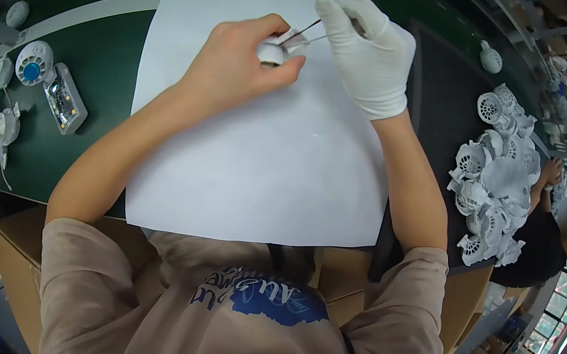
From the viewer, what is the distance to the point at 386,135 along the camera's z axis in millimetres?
219

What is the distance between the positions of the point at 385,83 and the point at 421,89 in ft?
0.555

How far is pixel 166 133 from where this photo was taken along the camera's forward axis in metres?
0.188

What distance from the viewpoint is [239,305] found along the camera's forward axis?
0.711ft

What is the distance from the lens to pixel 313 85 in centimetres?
26.7

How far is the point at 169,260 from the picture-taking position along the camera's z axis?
1.376 ft

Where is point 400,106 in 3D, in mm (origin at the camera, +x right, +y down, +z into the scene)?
(116, -68, 197)

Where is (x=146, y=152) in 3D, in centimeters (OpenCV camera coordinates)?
(-13.2, -2.3, 19.2)

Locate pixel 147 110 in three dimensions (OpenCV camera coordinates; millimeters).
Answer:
(-126, -63, 181)

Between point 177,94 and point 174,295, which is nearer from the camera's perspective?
point 177,94

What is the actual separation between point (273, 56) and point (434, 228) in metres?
0.277

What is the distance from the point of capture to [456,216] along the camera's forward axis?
0.346 metres

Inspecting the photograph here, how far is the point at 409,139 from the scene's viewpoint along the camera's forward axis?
0.702 ft

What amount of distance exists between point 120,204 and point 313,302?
29.2 centimetres

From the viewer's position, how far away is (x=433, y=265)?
0.225 m

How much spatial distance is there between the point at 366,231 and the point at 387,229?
0.034m

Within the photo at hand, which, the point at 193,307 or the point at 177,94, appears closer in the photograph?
the point at 177,94

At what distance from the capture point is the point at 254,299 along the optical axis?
0.774 ft

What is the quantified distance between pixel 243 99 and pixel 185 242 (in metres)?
0.354

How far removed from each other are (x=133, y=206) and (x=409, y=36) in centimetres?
35.8
